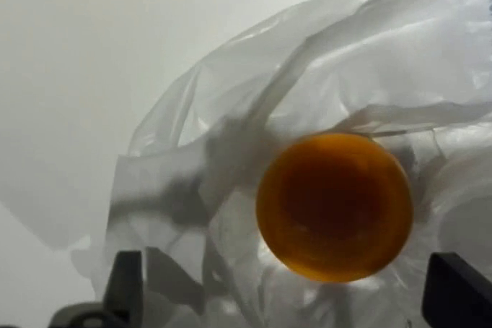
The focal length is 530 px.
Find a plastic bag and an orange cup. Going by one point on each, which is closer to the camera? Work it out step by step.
Plastic bag: at (469, 61), depth ≈ 14.7 cm
Orange cup: at (335, 209), depth ≈ 17.2 cm
Comparison: 14.7 < 17.2
Closer to the camera: plastic bag
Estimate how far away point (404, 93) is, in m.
0.152
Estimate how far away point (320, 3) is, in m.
0.208
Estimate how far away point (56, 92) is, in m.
0.266
